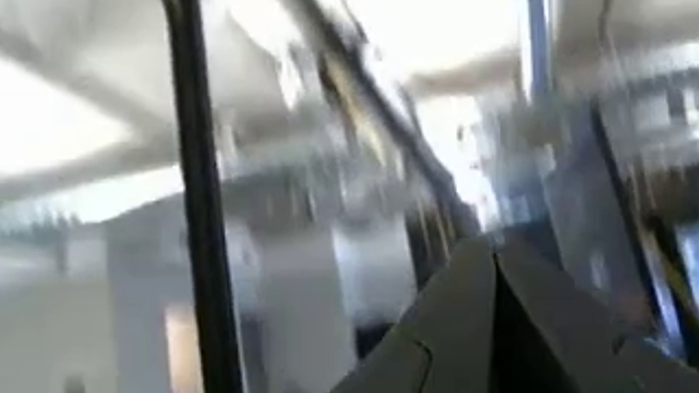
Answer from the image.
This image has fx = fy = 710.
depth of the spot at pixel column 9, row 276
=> Depth: 4684 mm.
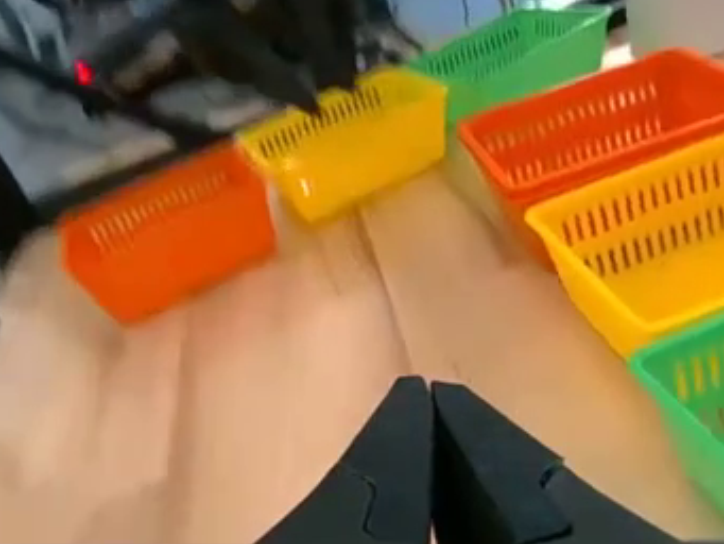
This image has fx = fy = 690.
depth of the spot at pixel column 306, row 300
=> Depth: 453 mm.
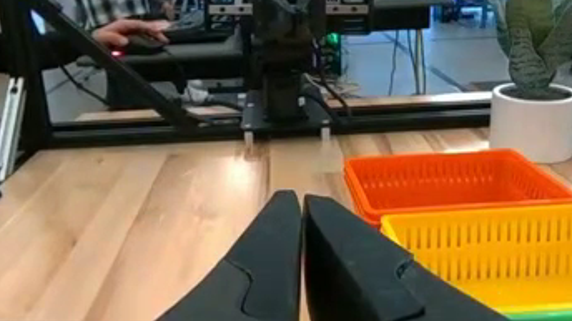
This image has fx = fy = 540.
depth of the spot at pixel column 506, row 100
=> Depth: 644 mm.
